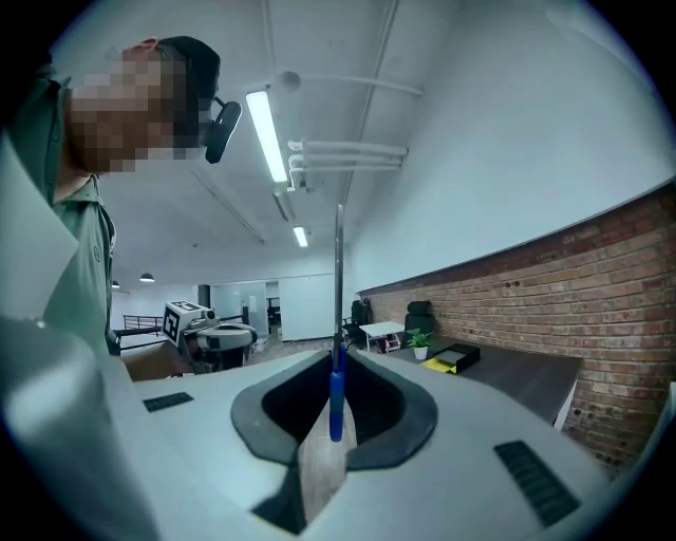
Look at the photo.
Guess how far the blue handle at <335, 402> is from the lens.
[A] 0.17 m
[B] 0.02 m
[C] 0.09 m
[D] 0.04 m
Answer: C
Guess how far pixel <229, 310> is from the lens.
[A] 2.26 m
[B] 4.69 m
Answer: B
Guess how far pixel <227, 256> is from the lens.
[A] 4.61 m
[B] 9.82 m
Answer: A
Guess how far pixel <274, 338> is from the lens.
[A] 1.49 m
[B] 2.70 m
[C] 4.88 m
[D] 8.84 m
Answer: C
